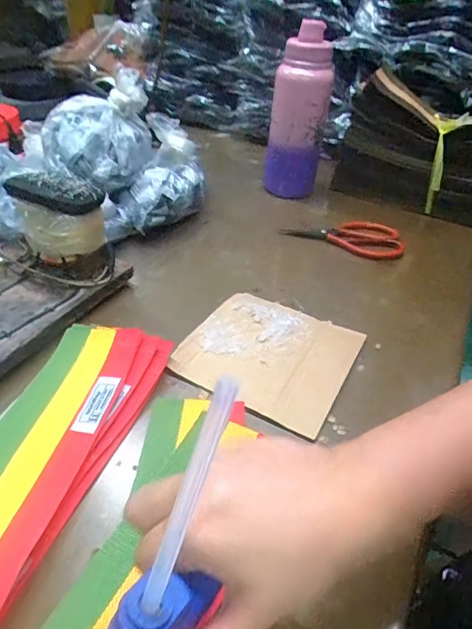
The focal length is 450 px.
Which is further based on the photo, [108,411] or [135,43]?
[135,43]

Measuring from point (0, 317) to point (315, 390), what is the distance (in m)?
0.316

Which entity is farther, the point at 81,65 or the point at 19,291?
the point at 81,65

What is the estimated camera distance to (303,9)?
33.73 inches

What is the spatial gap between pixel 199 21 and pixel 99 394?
0.958 meters

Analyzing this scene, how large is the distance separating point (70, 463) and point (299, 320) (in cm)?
27.8

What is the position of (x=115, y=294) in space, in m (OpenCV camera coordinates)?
(-0.145, -0.024, 0.535)

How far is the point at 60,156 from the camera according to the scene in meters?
0.560

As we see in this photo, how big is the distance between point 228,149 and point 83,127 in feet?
1.922

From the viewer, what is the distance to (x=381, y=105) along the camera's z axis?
0.728 m

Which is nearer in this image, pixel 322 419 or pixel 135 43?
pixel 322 419

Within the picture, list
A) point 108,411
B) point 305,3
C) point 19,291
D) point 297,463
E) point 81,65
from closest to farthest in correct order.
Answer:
point 297,463, point 108,411, point 19,291, point 305,3, point 81,65

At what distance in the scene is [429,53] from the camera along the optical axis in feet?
2.327

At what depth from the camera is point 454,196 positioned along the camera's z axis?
73.3 cm

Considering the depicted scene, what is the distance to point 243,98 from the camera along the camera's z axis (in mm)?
1024

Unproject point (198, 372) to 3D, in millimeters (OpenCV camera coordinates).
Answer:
(-36, 55, 425)

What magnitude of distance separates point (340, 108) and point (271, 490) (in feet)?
2.857

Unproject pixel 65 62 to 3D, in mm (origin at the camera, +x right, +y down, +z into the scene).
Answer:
(-422, -623, 1101)

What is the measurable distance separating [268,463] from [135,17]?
3.884ft

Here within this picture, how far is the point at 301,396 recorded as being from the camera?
415 millimetres

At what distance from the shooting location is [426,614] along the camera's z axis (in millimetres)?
337

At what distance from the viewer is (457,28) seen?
654mm

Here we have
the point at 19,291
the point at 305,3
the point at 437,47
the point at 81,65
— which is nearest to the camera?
the point at 19,291
